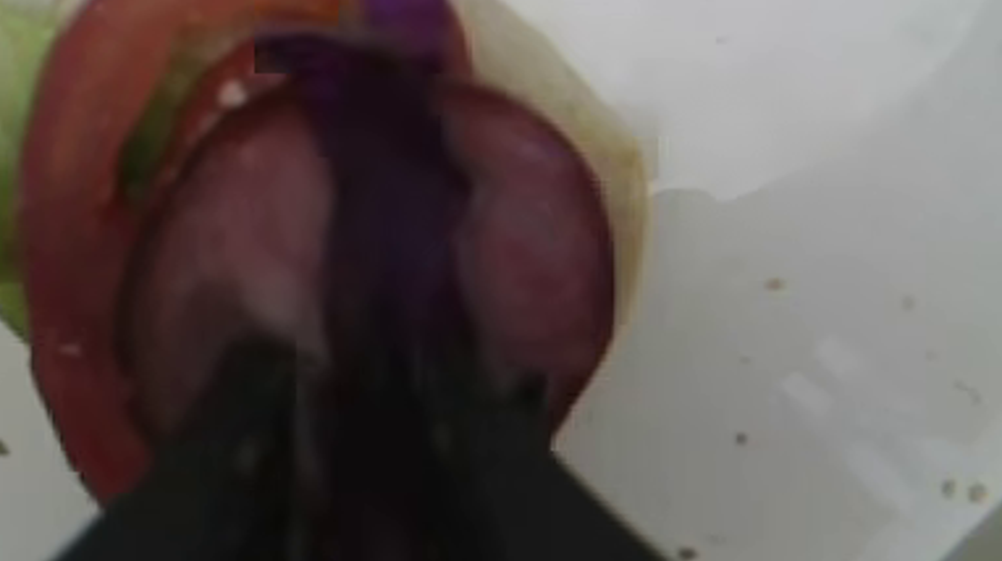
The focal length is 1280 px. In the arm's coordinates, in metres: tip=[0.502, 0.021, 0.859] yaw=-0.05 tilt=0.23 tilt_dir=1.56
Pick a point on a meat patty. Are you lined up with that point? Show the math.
Meat patty: pixel (536, 252)
Going straight down, the gripper lands at: (348, 262)
Offset right in the image ≈ 0.022 m
Offset up in the image ≈ 0.010 m
Image right, in the arm's axes = (cos(yaw), sin(yaw)) = (cos(-0.05), sin(-0.05)) = (0.999, -0.050)
Image up, in the arm's axes = (-sin(yaw), cos(yaw)) = (0.050, 0.999)
Move = offset right · image right + offset up · image up = 0.022 · (0.999, -0.050) + 0.010 · (0.050, 0.999) = (0.022, 0.009) m
Target = tip + move = (0.502, 0.021) + (0.022, 0.009) = (0.524, 0.030) m
Distance to move = √(0.022² + 0.009²) = 0.024 m
Lined up (within 0.02 m)? 0.024 ≥ 0.02, so no
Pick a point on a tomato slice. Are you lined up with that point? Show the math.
Tomato slice: pixel (90, 171)
Going straight down, the gripper lands at: (348, 262)
Offset right in the image ≈ -0.031 m
Offset up in the image ≈ 0.019 m
Image right, in the arm's axes = (cos(yaw), sin(yaw)) = (cos(-0.05), sin(-0.05)) = (0.999, -0.050)
Image up, in the arm's axes = (-sin(yaw), cos(yaw)) = (0.050, 0.999)
Move = offset right · image right + offset up · image up = -0.031 · (0.999, -0.050) + 0.019 · (0.050, 0.999) = (-0.030, 0.021) m
Target = tip + move = (0.502, 0.021) + (-0.030, 0.021) = (0.472, 0.042) m
Distance to move = √((-0.030)² + 0.021²) = 0.037 m
Lined up (within 0.02 m)? 0.037 ≥ 0.02, so no
